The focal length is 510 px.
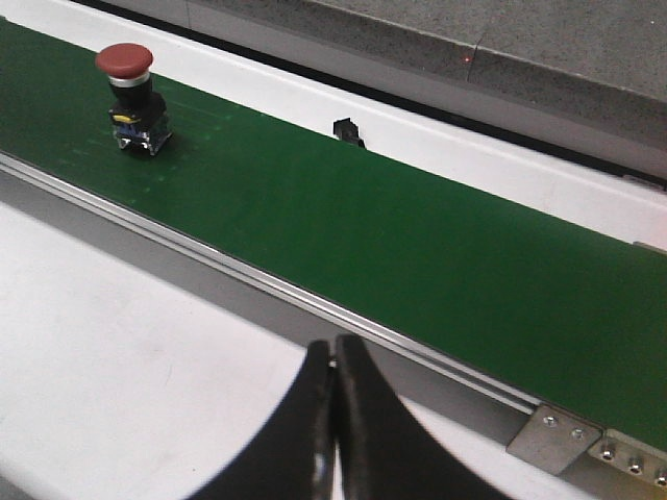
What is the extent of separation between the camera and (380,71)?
22.12 inches

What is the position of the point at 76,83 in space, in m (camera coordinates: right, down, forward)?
(-0.224, -0.136, 0.458)

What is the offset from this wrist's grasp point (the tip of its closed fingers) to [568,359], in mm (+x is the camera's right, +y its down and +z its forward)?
(133, 38, 180)

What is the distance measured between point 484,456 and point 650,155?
33.9 centimetres

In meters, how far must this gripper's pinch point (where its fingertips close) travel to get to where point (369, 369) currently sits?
0.02

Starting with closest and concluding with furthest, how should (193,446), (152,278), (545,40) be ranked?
(193,446) < (152,278) < (545,40)

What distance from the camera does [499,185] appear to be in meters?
0.50

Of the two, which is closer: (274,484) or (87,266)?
(274,484)

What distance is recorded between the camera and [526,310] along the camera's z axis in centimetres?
31.8

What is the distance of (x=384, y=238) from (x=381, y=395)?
0.883 ft

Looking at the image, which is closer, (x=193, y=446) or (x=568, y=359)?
(x=568, y=359)

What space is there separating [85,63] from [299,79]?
0.754 ft

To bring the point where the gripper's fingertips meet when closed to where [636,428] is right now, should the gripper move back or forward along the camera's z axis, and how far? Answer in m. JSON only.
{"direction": "forward", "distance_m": 0.154}

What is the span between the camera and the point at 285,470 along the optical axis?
0.07m

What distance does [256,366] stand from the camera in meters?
0.36

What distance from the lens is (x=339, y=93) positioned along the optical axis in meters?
0.59

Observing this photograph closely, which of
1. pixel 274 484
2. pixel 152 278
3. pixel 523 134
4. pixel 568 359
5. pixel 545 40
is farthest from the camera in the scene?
pixel 523 134

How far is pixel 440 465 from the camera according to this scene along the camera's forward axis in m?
0.07

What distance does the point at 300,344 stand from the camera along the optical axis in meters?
0.37

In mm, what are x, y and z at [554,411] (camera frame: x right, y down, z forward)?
(120, 93, 278)

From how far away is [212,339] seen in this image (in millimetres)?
370

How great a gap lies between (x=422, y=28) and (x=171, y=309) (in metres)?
0.35

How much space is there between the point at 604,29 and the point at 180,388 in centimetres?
51.8

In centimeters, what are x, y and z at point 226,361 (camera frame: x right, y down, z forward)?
(-7.2, 8.7, 35.9)

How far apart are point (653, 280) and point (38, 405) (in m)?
0.41

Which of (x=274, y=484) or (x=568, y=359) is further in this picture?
(x=568, y=359)

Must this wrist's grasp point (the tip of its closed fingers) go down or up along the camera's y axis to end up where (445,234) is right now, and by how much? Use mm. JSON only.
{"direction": "up", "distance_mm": 34}
